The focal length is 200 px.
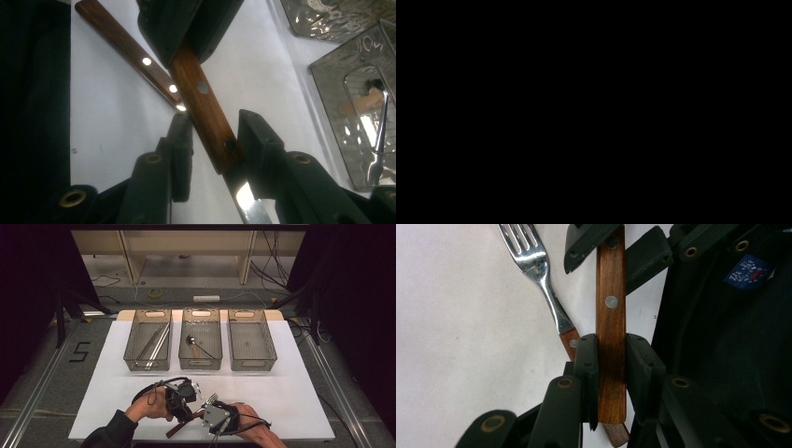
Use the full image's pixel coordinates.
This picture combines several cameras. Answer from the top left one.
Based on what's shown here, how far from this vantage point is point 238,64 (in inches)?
7.80

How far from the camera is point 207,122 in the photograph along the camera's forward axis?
89mm

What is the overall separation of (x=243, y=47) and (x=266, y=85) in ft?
0.15

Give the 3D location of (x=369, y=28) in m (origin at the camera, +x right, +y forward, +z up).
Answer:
(0.162, 0.190, 0.079)

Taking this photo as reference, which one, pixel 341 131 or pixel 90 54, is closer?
pixel 90 54

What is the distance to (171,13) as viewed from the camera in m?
0.07

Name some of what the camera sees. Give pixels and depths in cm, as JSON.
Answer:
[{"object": "blade", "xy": [247, 200], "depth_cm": 7.5}]

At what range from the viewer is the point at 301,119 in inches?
8.29

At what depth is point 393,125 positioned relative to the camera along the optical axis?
0.844 ft

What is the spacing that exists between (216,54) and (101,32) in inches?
3.85

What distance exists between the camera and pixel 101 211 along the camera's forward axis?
57 millimetres

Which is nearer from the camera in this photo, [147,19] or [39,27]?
[147,19]

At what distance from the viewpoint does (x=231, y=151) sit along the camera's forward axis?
7.7 cm

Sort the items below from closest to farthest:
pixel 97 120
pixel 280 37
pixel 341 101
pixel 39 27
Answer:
pixel 97 120 < pixel 39 27 < pixel 341 101 < pixel 280 37

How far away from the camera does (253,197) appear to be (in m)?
0.08

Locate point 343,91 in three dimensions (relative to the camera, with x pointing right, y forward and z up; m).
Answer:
(0.151, 0.210, 0.022)

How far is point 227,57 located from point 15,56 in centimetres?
17.9
